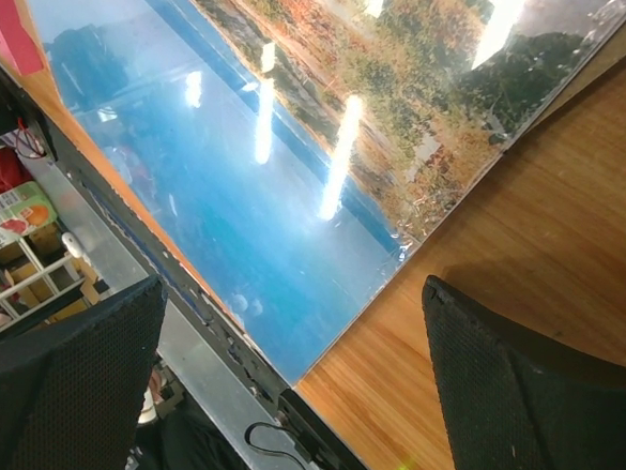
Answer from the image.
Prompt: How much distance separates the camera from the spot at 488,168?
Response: 10.7 centimeters

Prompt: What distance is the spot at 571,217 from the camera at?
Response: 10.4 centimeters

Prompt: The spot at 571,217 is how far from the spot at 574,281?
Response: 1.8 centimeters

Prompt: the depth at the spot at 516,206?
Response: 11.4 centimeters

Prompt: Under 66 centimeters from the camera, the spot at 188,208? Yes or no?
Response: yes

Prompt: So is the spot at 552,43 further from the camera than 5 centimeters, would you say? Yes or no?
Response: yes

